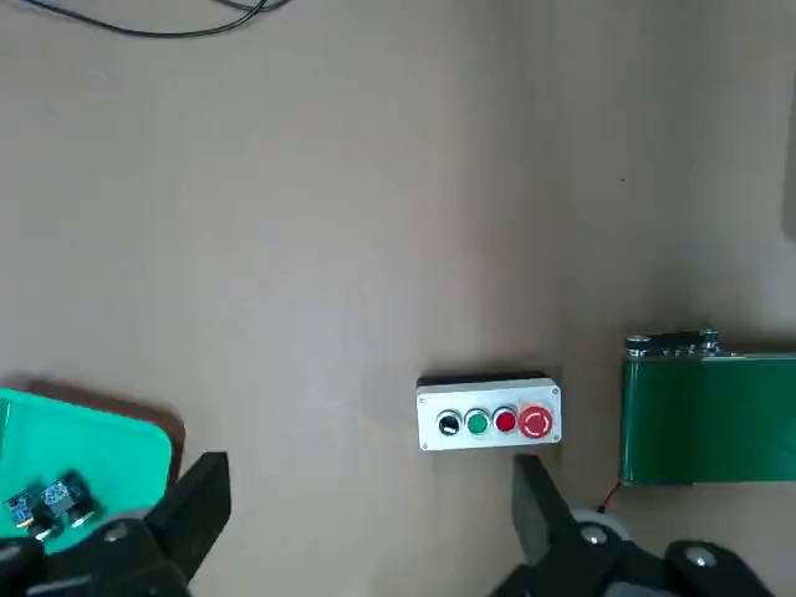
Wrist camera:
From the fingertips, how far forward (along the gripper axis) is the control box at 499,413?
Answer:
The gripper's remaining advance to be level with the control box at 499,413 is 15.5 inches.
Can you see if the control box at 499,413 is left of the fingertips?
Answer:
Nope.
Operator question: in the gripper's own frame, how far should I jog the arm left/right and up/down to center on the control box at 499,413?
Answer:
Aligning the claw with the control box at 499,413 in the tool frame takes 4.6 inches to the right and 5.0 inches down.
